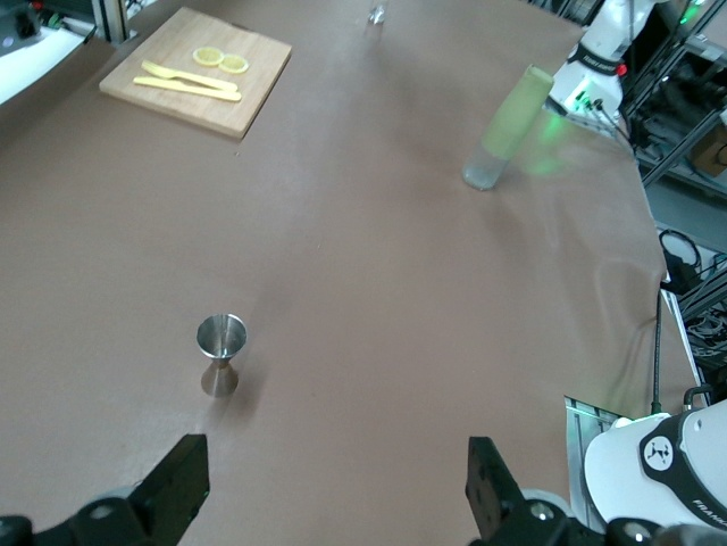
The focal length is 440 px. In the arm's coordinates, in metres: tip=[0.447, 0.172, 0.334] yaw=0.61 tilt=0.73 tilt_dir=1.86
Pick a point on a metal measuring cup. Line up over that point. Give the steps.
Metal measuring cup: pixel (222, 354)
Where the gripper would land: (268, 529)
Offset right in the image ≈ -0.068 m
Offset up in the image ≈ 0.144 m
Image right, in the arm's axes = (cos(yaw), sin(yaw)) = (cos(0.61), sin(0.61)) = (0.820, 0.573)
Image up, in the arm's axes = (-sin(yaw), cos(yaw)) = (-0.573, 0.820)
Move = offset right × image right + offset up × image up = -0.068 × (0.820, 0.573) + 0.144 × (-0.573, 0.820) = (-0.138, 0.079) m
Goal = tip + move = (0.447, 0.172) + (-0.138, 0.079) = (0.309, 0.251) m
Length of the move = √((-0.138)² + 0.079²) = 0.159 m
Lined up already (within 0.02 m)? 0.159 ≥ 0.02, so no
